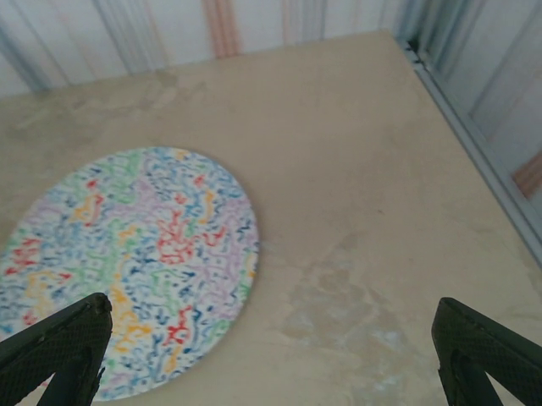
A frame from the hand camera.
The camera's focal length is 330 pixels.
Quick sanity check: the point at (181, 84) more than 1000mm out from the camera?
No.
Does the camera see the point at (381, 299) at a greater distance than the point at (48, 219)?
No.
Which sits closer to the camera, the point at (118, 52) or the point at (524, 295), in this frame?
The point at (524, 295).
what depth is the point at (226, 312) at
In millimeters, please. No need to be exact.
287mm.
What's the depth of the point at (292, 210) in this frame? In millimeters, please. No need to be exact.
344mm.
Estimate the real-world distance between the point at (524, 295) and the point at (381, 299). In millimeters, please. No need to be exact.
122mm.
